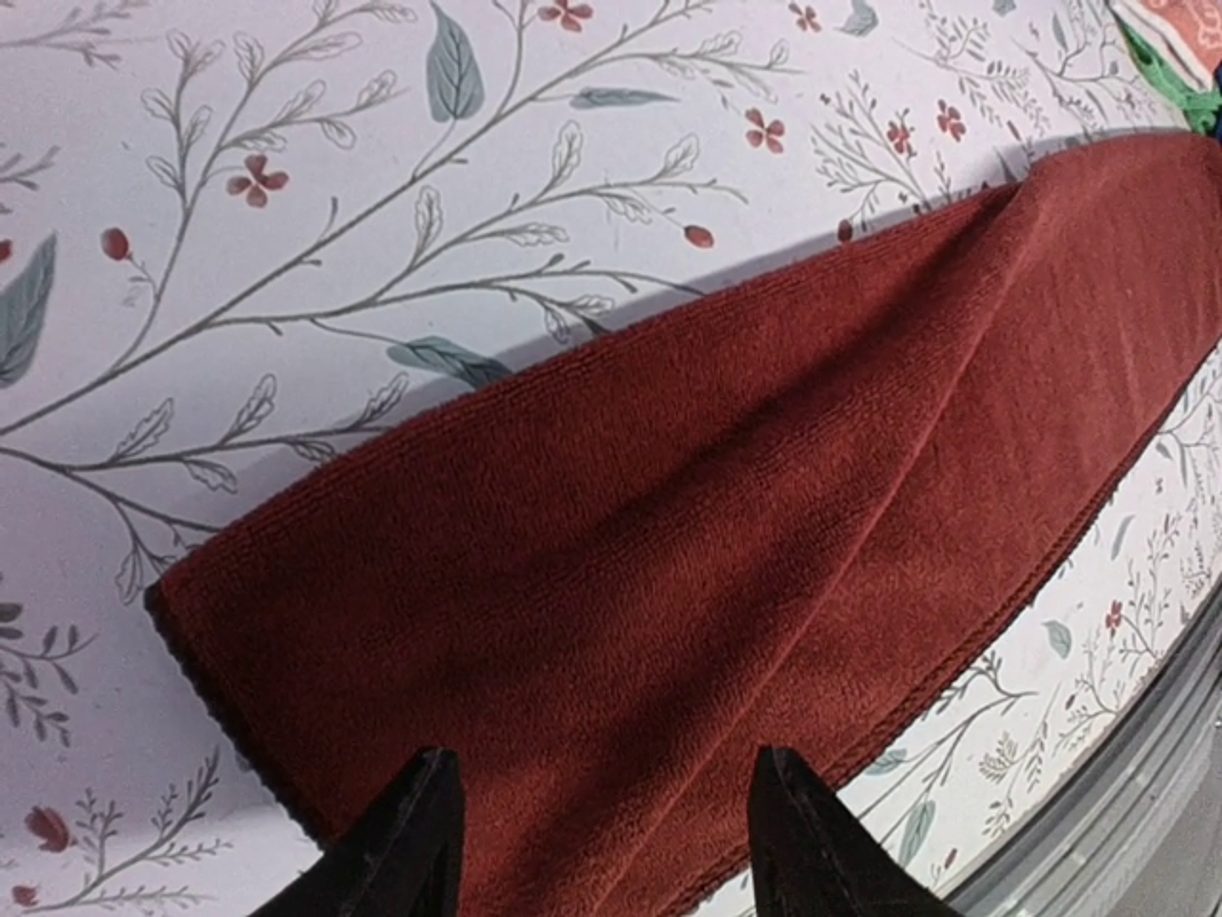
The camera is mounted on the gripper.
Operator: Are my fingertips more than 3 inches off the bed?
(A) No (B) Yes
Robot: (A) No
